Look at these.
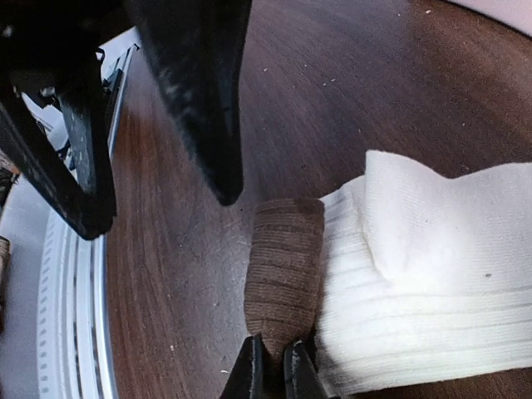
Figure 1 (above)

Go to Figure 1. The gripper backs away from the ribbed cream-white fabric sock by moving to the left.
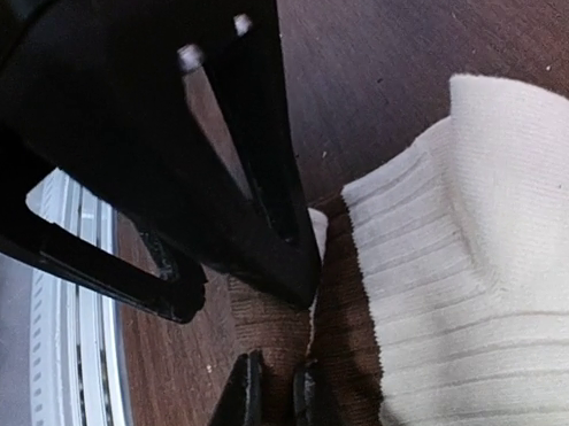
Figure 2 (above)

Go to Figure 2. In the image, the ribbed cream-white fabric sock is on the right.
